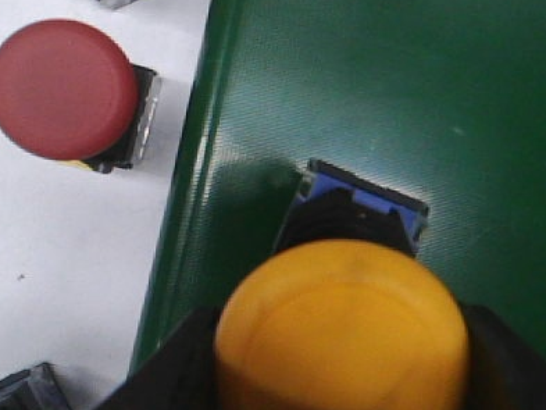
(1) Estimate the distance between the camera and point (x=374, y=27). I need it in inches.
Solution: 7.7 in
(2) Point (x=125, y=369) or point (x=199, y=114), farther from camera?
Solution: point (x=125, y=369)
(3) Point (x=197, y=209) — depth, in inches?
Solution: 7.7 in
(4) Depth of point (x=188, y=138) from the viewer, in inches?
Solution: 7.8 in
